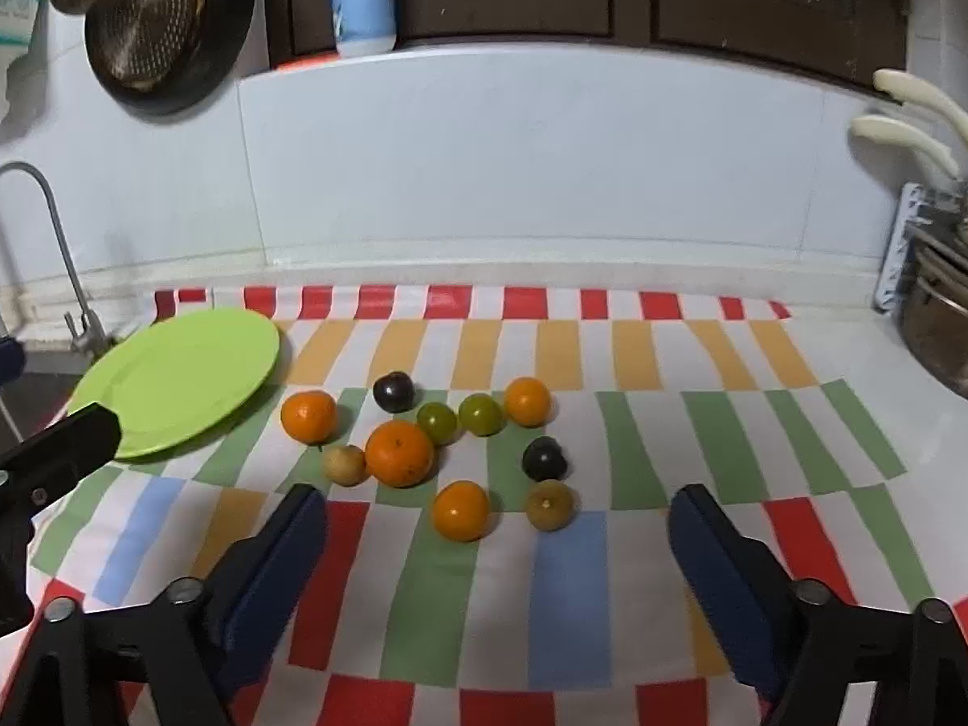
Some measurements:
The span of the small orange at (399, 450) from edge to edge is 0.042 m.
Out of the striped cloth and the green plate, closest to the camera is the striped cloth.
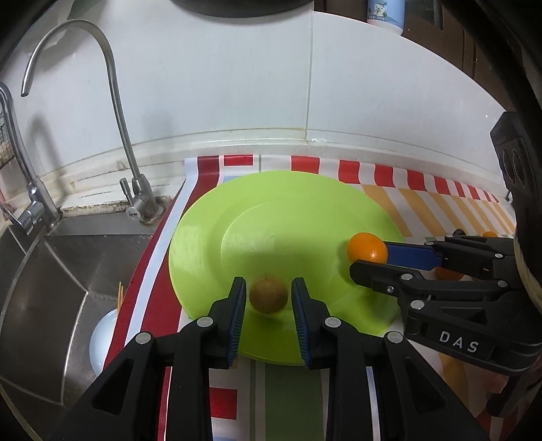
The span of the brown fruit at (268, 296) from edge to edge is 0.022 m.
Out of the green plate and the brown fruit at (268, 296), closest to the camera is the brown fruit.
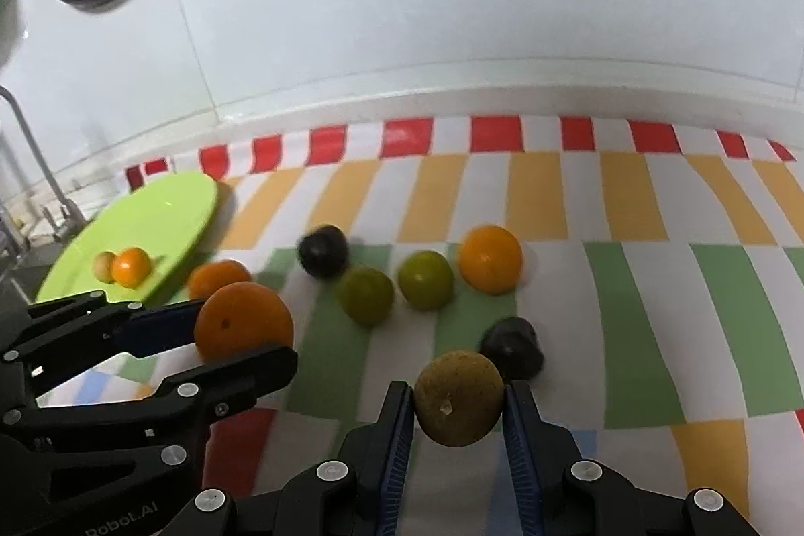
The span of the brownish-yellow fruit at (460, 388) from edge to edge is 0.024 m.
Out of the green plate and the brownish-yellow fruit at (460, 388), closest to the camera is the brownish-yellow fruit.
